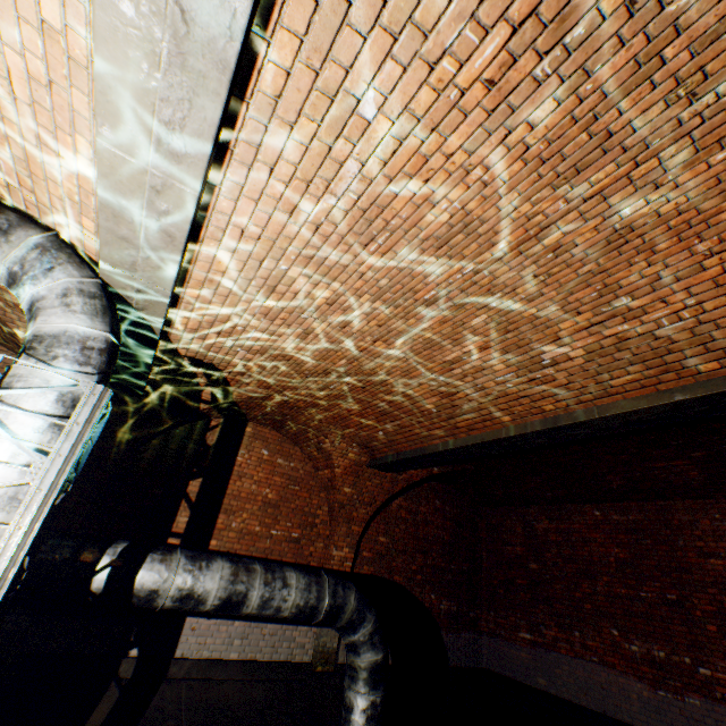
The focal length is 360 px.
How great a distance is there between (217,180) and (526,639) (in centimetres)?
1081

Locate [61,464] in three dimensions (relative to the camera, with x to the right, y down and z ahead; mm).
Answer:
(-2039, 687, 2457)

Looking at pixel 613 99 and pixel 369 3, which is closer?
pixel 369 3

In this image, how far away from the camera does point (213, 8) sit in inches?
57.2

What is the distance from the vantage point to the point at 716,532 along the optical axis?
6.48 meters

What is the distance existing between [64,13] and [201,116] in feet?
2.35

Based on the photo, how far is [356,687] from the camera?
4879mm

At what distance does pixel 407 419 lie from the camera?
232 inches

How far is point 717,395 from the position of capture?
3.36 metres

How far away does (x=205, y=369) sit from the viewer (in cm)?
530

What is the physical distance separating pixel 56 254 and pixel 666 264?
188 inches

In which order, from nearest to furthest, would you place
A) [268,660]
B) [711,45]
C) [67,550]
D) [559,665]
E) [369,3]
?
[369,3]
[711,45]
[67,550]
[268,660]
[559,665]

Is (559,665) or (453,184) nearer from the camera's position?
(453,184)

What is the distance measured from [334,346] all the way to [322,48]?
313cm

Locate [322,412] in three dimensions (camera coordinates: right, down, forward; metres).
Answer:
(-0.73, 0.90, 6.61)

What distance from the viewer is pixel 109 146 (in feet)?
6.75

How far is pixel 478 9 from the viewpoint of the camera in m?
1.58

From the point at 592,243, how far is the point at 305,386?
166 inches

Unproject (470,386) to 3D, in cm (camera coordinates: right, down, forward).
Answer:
(138, 30, 468)

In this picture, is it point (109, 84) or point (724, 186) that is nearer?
point (109, 84)

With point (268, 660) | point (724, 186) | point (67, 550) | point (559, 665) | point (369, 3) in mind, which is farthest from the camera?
point (559, 665)

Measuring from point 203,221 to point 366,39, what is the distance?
1602mm

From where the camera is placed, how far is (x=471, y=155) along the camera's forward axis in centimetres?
222
